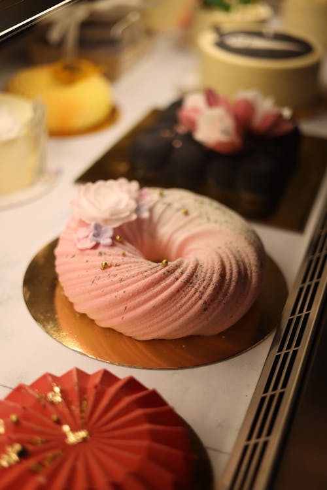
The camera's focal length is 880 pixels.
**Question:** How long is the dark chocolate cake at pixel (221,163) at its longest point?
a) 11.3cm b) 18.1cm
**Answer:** b) 18.1cm

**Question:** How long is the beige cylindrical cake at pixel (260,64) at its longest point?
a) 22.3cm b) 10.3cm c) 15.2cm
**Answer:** c) 15.2cm

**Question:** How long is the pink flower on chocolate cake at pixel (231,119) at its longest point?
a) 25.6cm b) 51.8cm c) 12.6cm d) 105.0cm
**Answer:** c) 12.6cm

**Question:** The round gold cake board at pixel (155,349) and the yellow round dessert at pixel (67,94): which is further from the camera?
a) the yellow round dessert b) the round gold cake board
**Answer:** a) the yellow round dessert

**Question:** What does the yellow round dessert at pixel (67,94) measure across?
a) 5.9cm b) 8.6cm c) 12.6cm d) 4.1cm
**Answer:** c) 12.6cm

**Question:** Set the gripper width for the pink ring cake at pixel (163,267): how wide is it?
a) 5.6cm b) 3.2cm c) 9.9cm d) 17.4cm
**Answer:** d) 17.4cm

